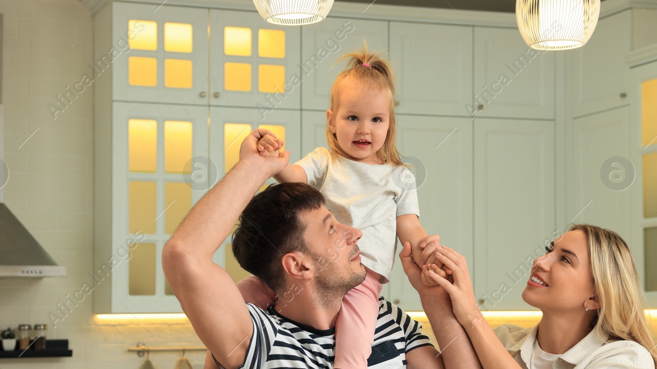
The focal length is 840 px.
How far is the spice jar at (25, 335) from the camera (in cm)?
378.5
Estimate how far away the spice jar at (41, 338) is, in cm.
380.7
